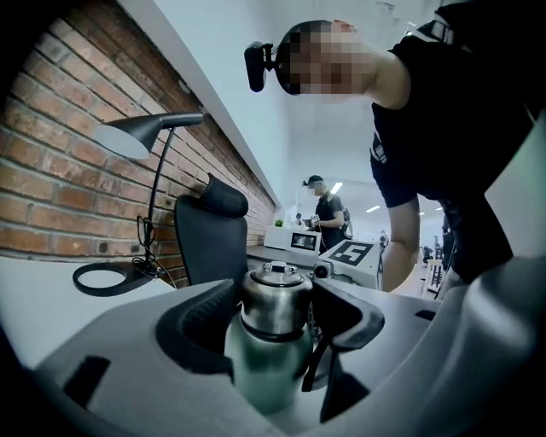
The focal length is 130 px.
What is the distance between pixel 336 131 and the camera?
2109mm

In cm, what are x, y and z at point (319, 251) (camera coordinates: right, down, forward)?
(50.6, 36.2, 136.0)

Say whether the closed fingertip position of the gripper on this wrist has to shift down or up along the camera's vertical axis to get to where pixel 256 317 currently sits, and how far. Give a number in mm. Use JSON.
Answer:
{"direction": "down", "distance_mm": 28}

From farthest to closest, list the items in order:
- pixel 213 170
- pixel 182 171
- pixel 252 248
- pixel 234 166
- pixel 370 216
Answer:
pixel 370 216 > pixel 252 248 > pixel 234 166 > pixel 213 170 > pixel 182 171

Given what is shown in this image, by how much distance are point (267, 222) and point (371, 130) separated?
8.462 feet

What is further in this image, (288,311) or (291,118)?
(291,118)

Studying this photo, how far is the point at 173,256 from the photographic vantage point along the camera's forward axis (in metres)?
0.455

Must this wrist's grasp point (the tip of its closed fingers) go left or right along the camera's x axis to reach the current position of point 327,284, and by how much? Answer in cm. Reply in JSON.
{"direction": "right", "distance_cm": 3.6}

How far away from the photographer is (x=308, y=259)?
1018 mm

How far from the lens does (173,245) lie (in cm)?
45.5

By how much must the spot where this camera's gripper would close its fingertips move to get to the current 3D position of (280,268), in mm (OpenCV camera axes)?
(-2, -10, -1)

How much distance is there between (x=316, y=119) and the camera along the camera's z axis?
2.018m

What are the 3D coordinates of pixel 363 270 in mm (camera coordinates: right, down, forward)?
(100, 58, 121)

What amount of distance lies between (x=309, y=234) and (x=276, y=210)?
101.9 centimetres

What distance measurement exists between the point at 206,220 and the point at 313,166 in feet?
7.924

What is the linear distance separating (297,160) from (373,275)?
8.699ft

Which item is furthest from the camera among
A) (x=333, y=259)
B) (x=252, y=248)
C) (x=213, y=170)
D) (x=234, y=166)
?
(x=252, y=248)

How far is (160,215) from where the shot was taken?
0.390 meters

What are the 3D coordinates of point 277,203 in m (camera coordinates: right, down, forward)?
(0.061, -0.247, 2.058)

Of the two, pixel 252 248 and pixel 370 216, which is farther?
pixel 370 216

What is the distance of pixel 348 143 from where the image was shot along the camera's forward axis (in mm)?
2191

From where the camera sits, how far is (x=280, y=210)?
229.5cm

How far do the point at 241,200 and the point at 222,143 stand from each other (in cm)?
37.2

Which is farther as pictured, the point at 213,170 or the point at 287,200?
the point at 287,200

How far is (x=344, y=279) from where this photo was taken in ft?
0.460

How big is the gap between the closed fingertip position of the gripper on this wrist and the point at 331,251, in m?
0.116

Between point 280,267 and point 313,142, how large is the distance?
117.11 inches
